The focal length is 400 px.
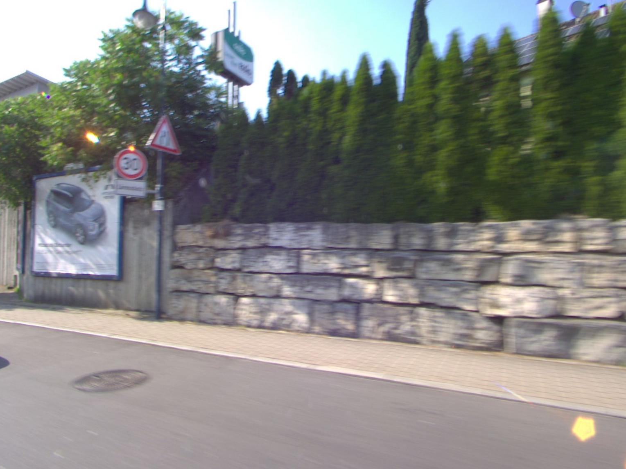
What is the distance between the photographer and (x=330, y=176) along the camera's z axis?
782 cm

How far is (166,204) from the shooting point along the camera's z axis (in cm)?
891

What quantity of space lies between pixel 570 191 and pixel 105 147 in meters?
9.55

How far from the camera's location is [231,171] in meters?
8.87

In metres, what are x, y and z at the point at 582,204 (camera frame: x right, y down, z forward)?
(3.97, -0.43, 6.17)

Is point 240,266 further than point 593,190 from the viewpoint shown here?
Yes

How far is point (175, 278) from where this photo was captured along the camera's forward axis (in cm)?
865

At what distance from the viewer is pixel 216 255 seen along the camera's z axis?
832 centimetres

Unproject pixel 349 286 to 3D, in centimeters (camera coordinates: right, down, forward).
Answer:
(62, 87, 691)

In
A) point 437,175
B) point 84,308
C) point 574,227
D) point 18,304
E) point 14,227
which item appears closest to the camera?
point 574,227

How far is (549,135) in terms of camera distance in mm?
6310

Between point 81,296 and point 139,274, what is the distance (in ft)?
7.43

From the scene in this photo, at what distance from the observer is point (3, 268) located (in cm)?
1782

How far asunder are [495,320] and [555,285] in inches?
36.4

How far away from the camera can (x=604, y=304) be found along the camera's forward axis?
17.9 ft

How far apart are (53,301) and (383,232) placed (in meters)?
9.23

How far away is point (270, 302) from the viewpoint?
7393 millimetres

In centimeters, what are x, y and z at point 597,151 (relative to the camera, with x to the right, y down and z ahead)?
(413, -116, 611)

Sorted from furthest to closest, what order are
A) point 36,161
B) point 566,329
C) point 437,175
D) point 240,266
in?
point 36,161, point 240,266, point 437,175, point 566,329

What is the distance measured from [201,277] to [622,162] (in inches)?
298

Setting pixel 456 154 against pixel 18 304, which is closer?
pixel 456 154

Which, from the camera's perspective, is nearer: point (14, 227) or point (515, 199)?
point (515, 199)

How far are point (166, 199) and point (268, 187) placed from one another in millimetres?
2423
